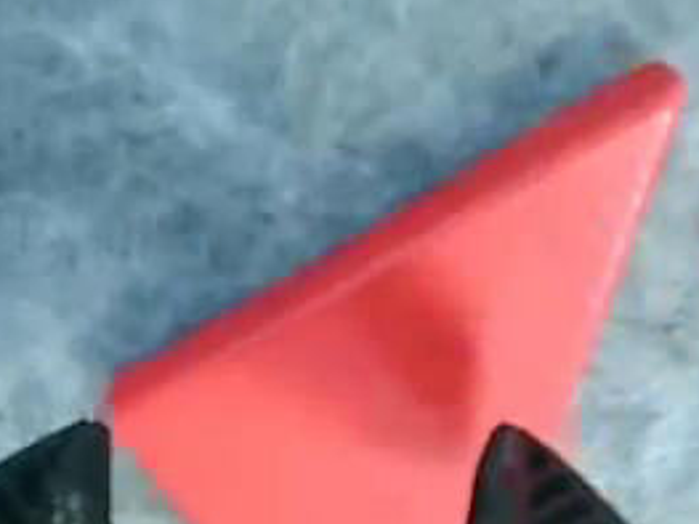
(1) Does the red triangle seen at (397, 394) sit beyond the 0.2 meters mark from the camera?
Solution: No.
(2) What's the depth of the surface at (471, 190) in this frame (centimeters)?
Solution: 12 centimeters.
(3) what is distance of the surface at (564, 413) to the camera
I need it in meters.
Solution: 0.13 meters.
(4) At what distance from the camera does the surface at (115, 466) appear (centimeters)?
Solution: 14 centimeters.
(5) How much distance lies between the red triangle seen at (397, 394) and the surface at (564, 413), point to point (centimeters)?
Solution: 2 centimeters.
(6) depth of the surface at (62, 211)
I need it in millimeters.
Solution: 125 millimeters.
